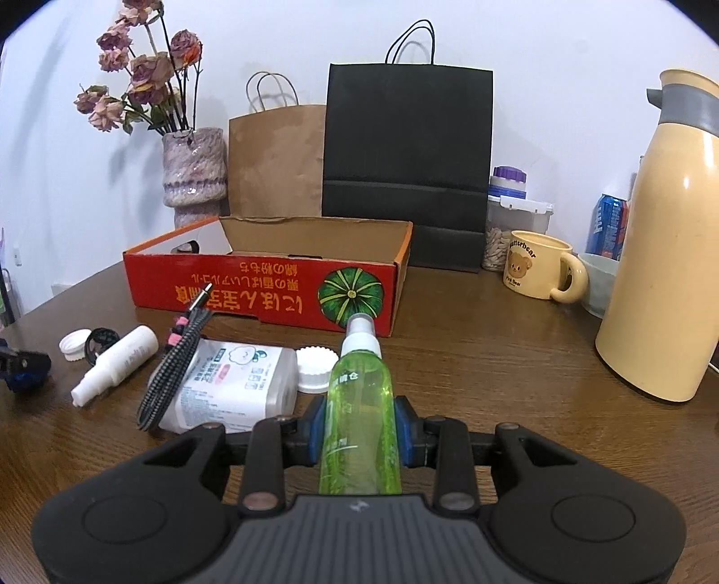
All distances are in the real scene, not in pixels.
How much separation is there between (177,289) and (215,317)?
0.057 meters

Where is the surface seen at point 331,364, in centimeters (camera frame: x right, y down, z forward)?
(-2.1, 2.9, 23.9)

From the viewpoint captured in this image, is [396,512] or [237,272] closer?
[396,512]

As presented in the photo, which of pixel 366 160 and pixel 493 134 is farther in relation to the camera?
pixel 493 134

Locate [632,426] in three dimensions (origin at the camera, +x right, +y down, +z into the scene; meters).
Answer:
(0.218, 0.082, 0.192)

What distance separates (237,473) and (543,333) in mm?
325

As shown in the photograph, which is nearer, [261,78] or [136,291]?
[136,291]

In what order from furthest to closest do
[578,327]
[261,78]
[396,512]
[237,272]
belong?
1. [261,78]
2. [578,327]
3. [237,272]
4. [396,512]

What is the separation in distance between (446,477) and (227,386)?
0.462ft

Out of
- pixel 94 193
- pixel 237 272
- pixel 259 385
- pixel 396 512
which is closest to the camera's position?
pixel 396 512

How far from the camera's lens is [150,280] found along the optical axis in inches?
13.19

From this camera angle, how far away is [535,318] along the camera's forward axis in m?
0.363

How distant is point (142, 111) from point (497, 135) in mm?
709

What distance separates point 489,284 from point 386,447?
0.405 m

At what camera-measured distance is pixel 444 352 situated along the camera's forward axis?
0.965 ft

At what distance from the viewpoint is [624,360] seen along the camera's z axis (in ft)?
0.792

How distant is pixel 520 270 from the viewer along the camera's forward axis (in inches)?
16.53

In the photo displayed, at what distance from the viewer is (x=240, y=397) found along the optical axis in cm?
16.9

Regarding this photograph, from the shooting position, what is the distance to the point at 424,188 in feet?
1.534

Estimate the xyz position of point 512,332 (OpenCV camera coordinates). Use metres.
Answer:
(0.162, 0.008, 0.330)

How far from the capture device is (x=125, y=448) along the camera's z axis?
0.169m

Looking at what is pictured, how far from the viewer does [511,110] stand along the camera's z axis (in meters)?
0.471

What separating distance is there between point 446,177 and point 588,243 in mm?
346
